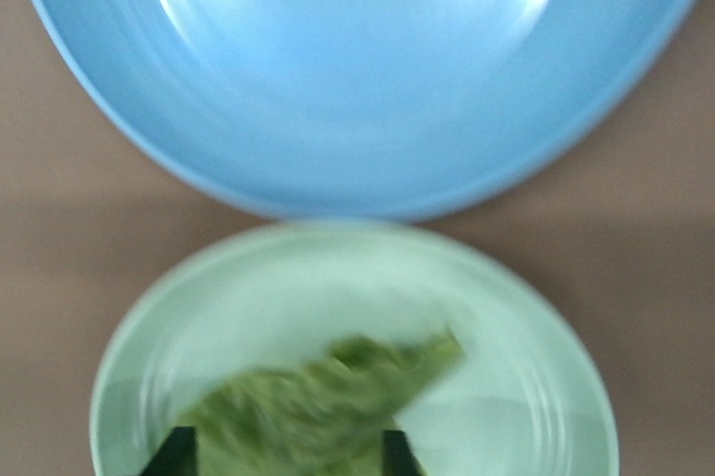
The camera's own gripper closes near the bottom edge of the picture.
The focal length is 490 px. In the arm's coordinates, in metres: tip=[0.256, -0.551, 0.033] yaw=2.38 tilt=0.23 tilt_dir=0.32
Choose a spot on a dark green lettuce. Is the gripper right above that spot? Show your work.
Dark green lettuce: at (315, 409)
Going straight down, the gripper lands at: (299, 424)
Error right in the image ≈ 0.007 m
Error up in the image ≈ 0.006 m
Image right, in the arm's axes = (cos(yaw), sin(yaw)) = (cos(2.38), sin(2.38)) = (-0.724, 0.690)
Image up, in the arm's axes = (-sin(yaw), cos(yaw)) = (-0.690, -0.724)
Move = error right × image right + error up × image up = 0.007 × (-0.724, 0.690) + 0.006 × (-0.690, -0.724) = (-0.009, 0.000) m
Target = tip + move = (0.256, -0.551) + (-0.009, 0.000) = (0.247, -0.551) m
Distance to move = √((-0.009)² + 0.000²) = 0.009 m
Lined up (within 0.02 m)? 0.009 < 0.02, so yes
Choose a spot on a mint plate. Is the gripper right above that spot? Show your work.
Mint plate: at (542, 391)
Going straight down, the gripper lands at: (299, 424)
Error right in the image ≈ 0.092 m
Error up in the image ≈ 0.014 m
Image right, in the arm's axes = (cos(yaw), sin(yaw)) = (cos(2.38), sin(2.38)) = (-0.724, 0.690)
Image up, in the arm's axes = (-sin(yaw), cos(yaw)) = (-0.690, -0.724)
Move = error right × image right + error up × image up = 0.092 × (-0.724, 0.690) + 0.014 × (-0.690, -0.724) = (-0.076, 0.053) m
Target = tip + move = (0.256, -0.551) + (-0.076, 0.053) = (0.180, -0.498) m
Distance to move = √((-0.076)² + 0.053²) = 0.093 m
Lined up (within 0.02 m)? 0.093 ≥ 0.02, so no
